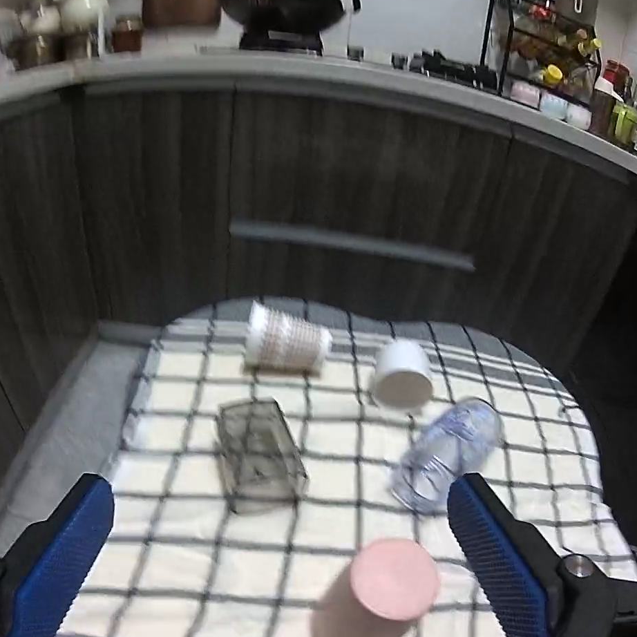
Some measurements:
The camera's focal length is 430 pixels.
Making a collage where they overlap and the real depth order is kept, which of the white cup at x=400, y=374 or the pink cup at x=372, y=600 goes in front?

the pink cup

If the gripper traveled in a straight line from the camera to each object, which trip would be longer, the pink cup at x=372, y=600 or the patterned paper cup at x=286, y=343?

the patterned paper cup

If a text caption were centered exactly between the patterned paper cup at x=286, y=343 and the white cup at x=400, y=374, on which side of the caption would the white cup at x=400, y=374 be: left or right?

right

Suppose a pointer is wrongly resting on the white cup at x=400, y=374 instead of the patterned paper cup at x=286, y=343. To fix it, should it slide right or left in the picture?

left

